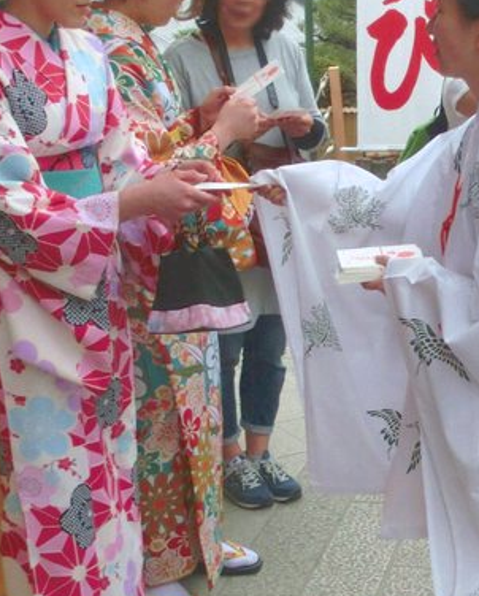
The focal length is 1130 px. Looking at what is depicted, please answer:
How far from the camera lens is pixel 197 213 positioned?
2.89 m

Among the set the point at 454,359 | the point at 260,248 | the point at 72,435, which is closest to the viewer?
the point at 454,359

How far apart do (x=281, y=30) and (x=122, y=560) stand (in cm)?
206

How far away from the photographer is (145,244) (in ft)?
9.49

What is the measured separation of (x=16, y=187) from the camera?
7.90 feet

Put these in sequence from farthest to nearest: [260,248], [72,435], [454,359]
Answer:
[260,248]
[72,435]
[454,359]

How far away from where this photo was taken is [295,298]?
2790 mm

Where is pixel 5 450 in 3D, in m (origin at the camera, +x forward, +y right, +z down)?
(2.70, -0.55, 0.36)

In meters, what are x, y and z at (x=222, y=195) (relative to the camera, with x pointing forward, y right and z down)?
(2.86, -0.04, -0.26)

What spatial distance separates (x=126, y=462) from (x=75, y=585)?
325mm

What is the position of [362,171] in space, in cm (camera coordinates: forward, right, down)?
(276, 30, -31)

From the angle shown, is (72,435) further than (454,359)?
Yes

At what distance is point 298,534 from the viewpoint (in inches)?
155

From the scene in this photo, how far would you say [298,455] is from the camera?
469 centimetres

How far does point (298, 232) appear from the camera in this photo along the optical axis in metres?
2.76

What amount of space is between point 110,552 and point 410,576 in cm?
123

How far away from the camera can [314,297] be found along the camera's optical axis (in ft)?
8.97

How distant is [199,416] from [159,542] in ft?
1.35

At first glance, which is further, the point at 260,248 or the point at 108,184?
the point at 260,248

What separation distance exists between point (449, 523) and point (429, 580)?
135 centimetres

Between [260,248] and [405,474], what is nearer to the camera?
[405,474]

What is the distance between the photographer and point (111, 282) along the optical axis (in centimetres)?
271

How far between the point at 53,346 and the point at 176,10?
128cm
